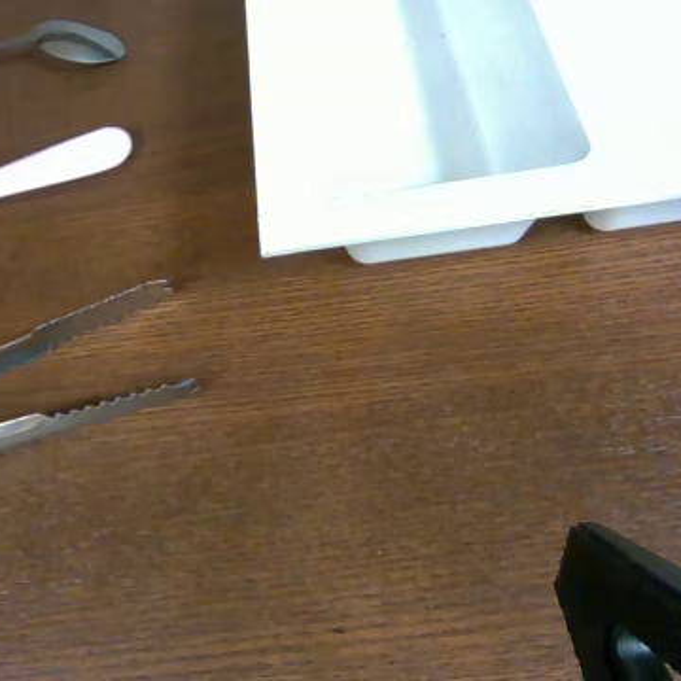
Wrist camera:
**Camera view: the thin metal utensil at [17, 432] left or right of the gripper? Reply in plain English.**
With the gripper as reference, the thin metal utensil at [17, 432] sits to the left.

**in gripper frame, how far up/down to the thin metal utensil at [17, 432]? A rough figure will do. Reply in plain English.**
The gripper's vertical error to the thin metal utensil at [17, 432], expressed in its own frame, is 4 cm down.

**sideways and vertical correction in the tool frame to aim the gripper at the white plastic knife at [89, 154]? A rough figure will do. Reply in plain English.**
The in-plane displacement from the gripper axis to the white plastic knife at [89, 154] amounts to 8 cm to the left and 3 cm up.

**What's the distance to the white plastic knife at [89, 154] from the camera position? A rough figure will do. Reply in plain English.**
Measured from the camera, the white plastic knife at [89, 154] is 26 cm away.

